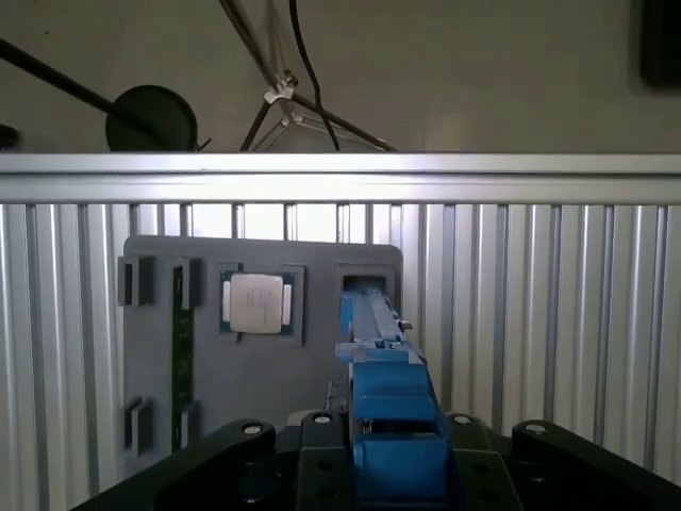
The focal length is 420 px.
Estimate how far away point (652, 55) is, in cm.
107.1
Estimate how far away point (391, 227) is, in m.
0.32
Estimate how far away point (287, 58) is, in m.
1.11
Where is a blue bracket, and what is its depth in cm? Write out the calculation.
Location: (398, 421)
Endpoints: (352, 401), (432, 389)
Apparent span = √((432 − 352)² + (401 − 389)²) = 81 px
Physical span ≈ 2.2 cm
Depth = focal length × physical span ÷ apparent span = 420 × 2.2 ÷ 81 = 11.4 cm
